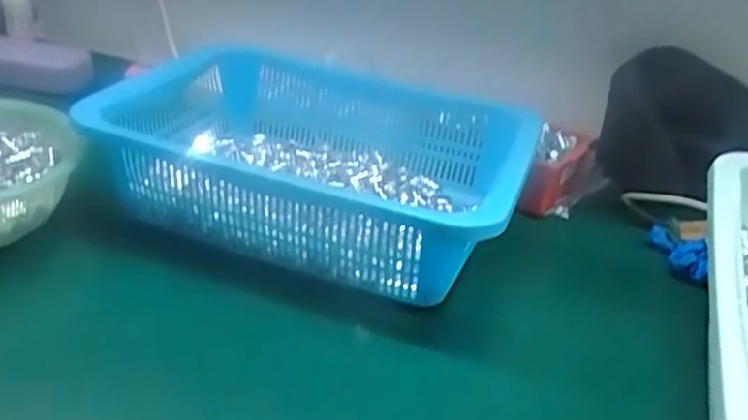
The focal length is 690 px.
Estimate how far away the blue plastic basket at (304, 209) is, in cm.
56.0
